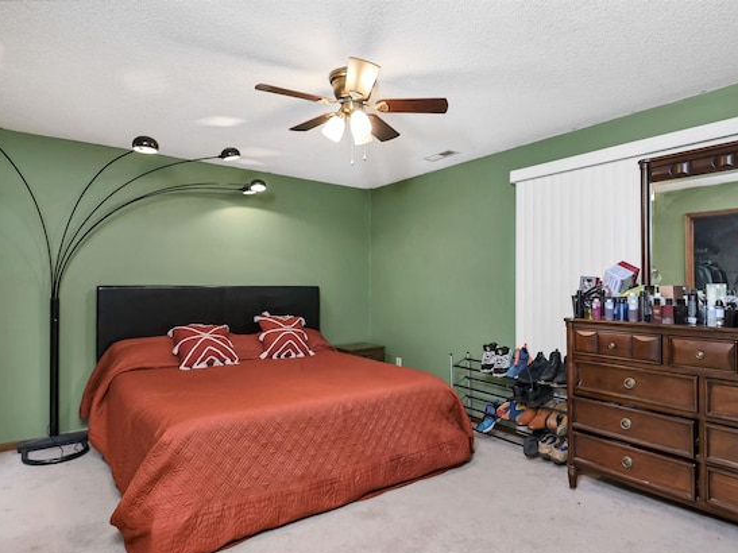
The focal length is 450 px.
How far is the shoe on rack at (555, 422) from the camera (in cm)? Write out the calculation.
Edge pixels: (556, 410), (556, 436)
Actual size ≈ 18.4 cm
Size in pixels = 436 - 410 = 26 px
Distance from the camera = focal length × actual size / size in pixels = 450 × 18.4 / 26 = 318.5 cm
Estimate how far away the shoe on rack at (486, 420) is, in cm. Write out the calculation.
Edge pixels: (496, 403), (482, 433)
Actual size ≈ 27.7 cm
Size in pixels = √((496 - 482)² + (433 - 403)²) = 33 px
Distance from the camera = focal length × actual size / size in pixels = 450 × 27.7 / 33 = 377.7 cm
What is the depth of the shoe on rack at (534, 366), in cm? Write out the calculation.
Edge pixels: (543, 354), (518, 381)
Actual size ≈ 27.8 cm
Size in pixels = √((543 - 518)² + (381 - 354)²) = 37 px
Distance from the camera = focal length × actual size / size in pixels = 450 × 27.8 / 37 = 338.1 cm
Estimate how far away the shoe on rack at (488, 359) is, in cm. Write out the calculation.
Edge pixels: (490, 342), (486, 373)
Actual size ≈ 25.8 cm
Size in pixels = √((490 - 486)² + (373 - 342)²) = 31 px
Distance from the camera = focal length × actual size / size in pixels = 450 × 25.8 / 31 = 374.5 cm
